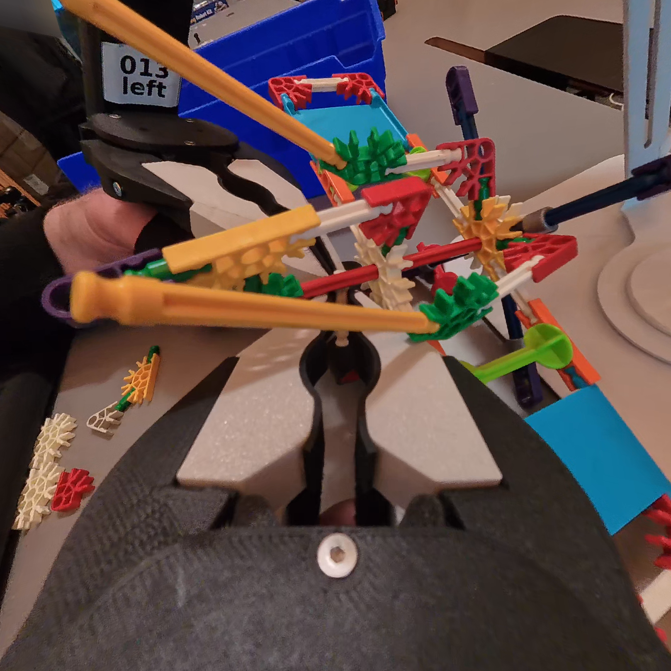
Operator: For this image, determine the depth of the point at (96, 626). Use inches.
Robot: 1.7
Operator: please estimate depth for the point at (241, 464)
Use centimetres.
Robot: 6.7
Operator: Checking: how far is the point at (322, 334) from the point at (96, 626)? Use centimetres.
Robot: 7.6
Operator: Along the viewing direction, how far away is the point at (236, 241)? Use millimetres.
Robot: 76
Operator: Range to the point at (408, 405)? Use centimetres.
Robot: 8.0
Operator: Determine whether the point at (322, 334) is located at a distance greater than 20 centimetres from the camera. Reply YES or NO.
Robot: NO
